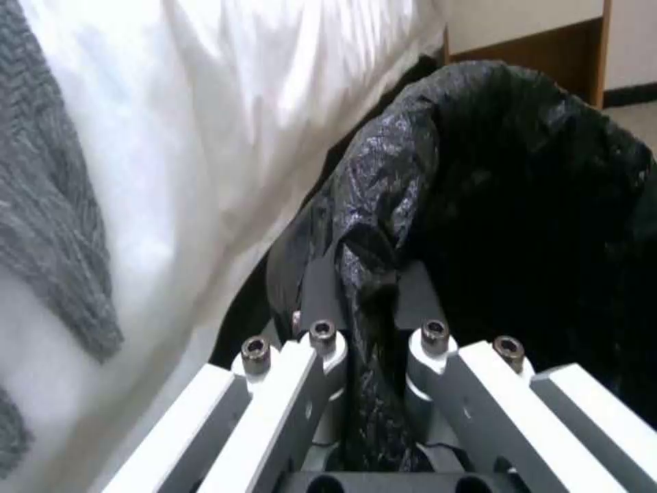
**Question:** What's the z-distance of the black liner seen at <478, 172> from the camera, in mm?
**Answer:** 162 millimeters.

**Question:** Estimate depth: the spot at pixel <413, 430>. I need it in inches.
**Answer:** 3.9 inches.

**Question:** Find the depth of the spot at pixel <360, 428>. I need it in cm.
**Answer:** 9.9 centimeters.

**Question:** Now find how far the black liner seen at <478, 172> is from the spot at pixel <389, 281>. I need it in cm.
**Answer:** 8.4 centimeters.

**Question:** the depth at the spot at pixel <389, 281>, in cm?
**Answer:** 10.8 centimeters.

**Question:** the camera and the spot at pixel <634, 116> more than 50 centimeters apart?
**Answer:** Yes.

